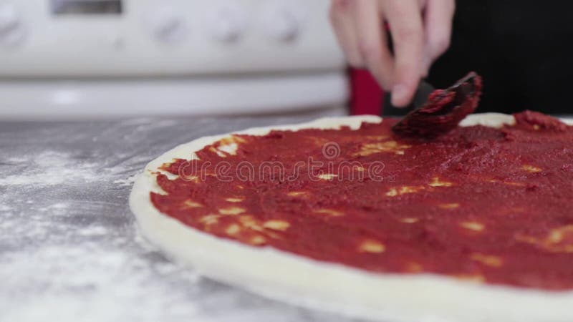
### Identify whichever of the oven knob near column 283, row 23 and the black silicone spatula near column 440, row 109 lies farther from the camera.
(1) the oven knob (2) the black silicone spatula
1

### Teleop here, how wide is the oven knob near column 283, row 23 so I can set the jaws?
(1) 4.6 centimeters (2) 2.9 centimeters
1

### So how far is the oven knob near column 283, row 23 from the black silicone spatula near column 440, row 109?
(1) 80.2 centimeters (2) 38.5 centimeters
2

